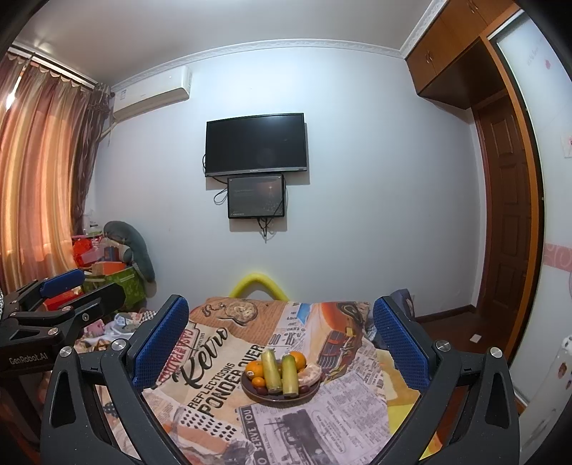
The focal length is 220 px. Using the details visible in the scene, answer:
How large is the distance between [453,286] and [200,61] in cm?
316.2

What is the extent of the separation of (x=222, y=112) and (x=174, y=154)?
1.708 ft

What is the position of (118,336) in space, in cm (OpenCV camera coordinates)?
(-67.6, 41.6, 67.2)

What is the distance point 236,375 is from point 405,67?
2524 millimetres

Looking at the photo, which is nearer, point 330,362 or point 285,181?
point 330,362

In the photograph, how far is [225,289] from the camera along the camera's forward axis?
5.438 ft

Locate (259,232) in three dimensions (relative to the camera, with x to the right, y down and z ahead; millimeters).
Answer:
(-149, -32, 1604)

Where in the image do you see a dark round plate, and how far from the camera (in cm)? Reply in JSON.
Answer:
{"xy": [250, 393], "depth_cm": 40.6}

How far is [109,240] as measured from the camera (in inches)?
58.35

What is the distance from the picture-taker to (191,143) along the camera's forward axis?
1568mm

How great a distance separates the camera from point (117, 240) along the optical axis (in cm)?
147.8

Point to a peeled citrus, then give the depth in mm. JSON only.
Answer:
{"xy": [310, 373], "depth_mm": 463}

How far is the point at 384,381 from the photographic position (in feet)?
1.41

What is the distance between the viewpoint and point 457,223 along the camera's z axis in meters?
1.49

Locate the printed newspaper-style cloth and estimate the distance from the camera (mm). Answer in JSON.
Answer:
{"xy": [214, 390], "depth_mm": 430}

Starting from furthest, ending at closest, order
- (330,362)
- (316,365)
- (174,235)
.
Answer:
(174,235), (330,362), (316,365)

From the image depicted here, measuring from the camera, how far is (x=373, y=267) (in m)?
1.57

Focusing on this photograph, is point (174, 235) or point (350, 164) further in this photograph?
point (174, 235)

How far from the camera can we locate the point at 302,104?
4.871 ft

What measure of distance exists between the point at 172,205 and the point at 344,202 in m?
1.33
